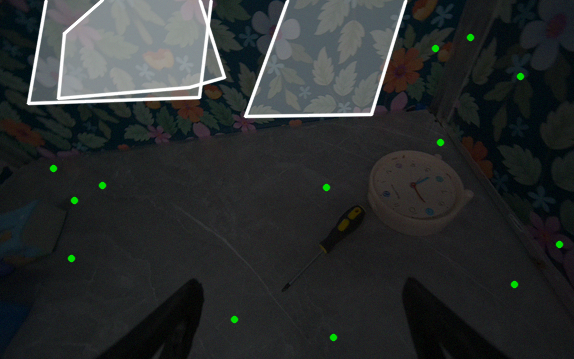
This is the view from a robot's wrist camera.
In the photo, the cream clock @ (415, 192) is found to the right of the gripper.
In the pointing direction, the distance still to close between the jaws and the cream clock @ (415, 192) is 7.2 inches.
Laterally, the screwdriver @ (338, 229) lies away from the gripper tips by 2.3 inches to the right.
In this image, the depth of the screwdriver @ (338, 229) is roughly 11.3 inches.
